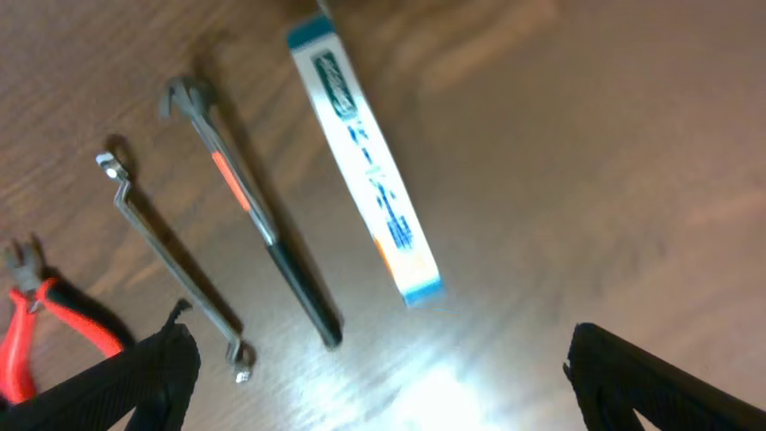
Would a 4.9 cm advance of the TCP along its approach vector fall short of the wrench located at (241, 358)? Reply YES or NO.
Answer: YES
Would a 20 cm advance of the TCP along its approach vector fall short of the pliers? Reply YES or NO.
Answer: NO
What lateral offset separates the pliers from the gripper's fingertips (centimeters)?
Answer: 20.6 left
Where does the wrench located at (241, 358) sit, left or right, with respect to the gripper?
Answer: left
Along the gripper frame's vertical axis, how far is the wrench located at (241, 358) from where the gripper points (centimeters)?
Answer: 12.1 down
